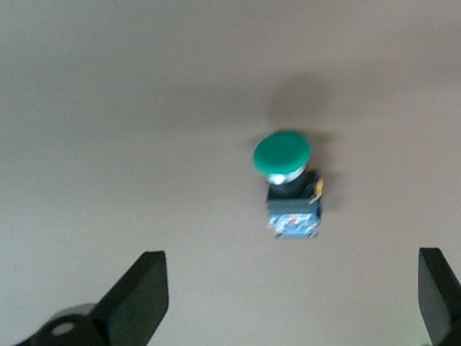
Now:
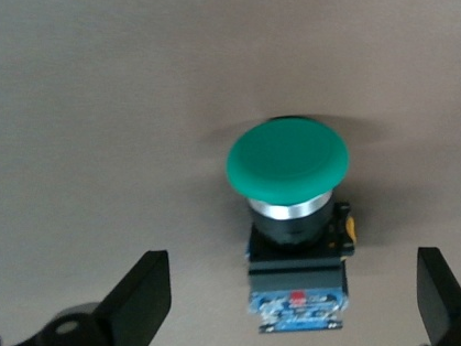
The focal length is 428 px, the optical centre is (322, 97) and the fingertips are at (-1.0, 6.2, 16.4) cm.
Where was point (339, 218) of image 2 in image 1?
[312, 181]
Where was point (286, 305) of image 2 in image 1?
[287, 224]
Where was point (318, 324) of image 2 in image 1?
[304, 235]
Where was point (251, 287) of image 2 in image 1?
[269, 214]
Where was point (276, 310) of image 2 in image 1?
[282, 226]
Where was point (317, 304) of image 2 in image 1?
[303, 223]
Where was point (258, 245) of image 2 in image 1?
[271, 194]
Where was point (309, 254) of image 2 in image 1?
[297, 198]
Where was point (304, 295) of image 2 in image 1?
[296, 219]
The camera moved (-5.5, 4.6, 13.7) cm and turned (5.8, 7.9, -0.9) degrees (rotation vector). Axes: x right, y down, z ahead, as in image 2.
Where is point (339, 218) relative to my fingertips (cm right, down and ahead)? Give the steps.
In image 1: (312, 181)
Lens distortion: small
Without the rotation = (312, 181) rotated by (-5.8, -7.9, 0.9) degrees = (250, 228)
Parallax in x = 250 - 339 = -89 px
Pixels from centre = 250 - 322 = -72 px
Depth = (focal length × move right - pixels from centre × move ahead) / parallax = (428 × (-5.5) - (-72) × 13.7) / (-89) = (-2354 - (-986.4)) / (-89) = -1367.6 / (-89) = 15.4 cm
Right of the camera = (x - centre x) × depth / focal length = (339 - 322) × 15.4 / 428 = 0.6 cm
Down from the camera = (y - centre y) × depth / focal length = (218 - 97) × 15.4 / 428 = 4.4 cm
From the fingertips = (right, down, depth) - fingertips = (0.6, 4.4, 15.4) - (-1.0, 6.2, 16.4) = (1.6, -1.8, -1.0) cm
Between the fingers? no
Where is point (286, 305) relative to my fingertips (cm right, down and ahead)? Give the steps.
In image 1: (287, 224)
Lens distortion: small
Without the rotation = (287, 224) rotated by (-5.8, -7.9, 0.9) degrees = (222, 275)
Parallax in x = 222 - 286 = -64 px
Pixels from centre = 222 - 322 = -100 px
Depth = (focal length × move right - pixels from centre × move ahead) / parallax = (428 × (-5.5) - (-100) × 13.7) / (-64) = (-2354 - (-1370)) / (-64) = -984 / (-64) = 15.4 cm
Right of the camera = (x - centre x) × depth / focal length = (286 - 322) × 15.4 / 428 = -1.3 cm
Down from the camera = (y - centre y) × depth / focal length = (305 - 97) × 15.4 / 428 = 7.5 cm
From the fingertips = (right, down, depth) - fingertips = (-1.3, 7.5, 15.4) - (-1.0, 6.2, 16.4) = (-0.3, 1.3, -1.0) cm
Between the fingers? maybe
